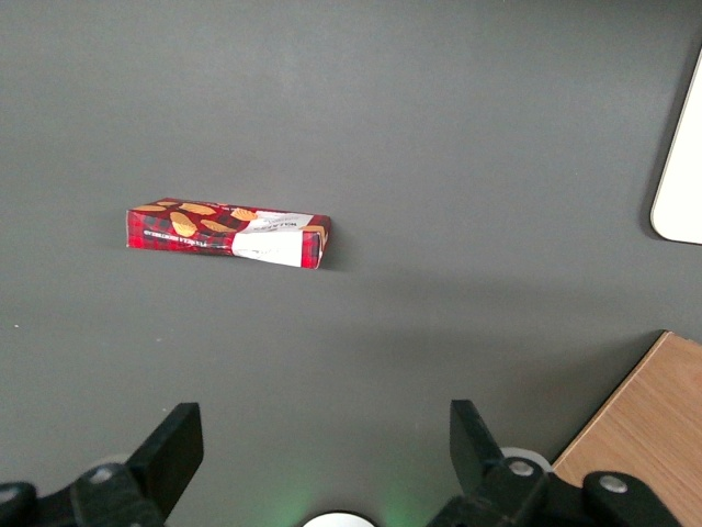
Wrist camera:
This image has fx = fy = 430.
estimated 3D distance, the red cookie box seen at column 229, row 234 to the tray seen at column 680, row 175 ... 54 cm
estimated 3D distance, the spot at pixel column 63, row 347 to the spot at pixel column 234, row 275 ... 28 cm
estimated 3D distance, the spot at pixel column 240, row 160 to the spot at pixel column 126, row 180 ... 15 cm
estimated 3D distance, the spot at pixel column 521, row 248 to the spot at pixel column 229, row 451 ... 51 cm
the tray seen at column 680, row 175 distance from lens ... 52 cm
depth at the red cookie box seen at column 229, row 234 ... 45 cm
